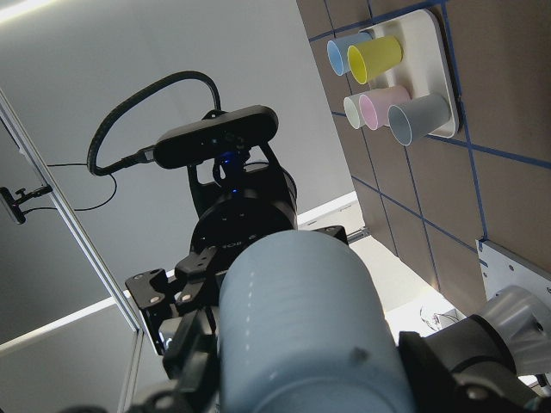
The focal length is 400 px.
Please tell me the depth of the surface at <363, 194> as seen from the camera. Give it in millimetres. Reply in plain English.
I'd say 1412 millimeters.
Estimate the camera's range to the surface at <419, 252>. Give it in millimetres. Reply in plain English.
Its depth is about 1121 millimeters.
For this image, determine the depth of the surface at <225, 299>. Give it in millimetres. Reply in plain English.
159 millimeters.
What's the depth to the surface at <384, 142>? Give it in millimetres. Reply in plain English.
Looks like 1029 millimeters.
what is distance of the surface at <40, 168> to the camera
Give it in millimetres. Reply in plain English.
Roughly 1210 millimeters from the viewpoint.
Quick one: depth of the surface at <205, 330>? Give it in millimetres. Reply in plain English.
That's 179 millimeters.
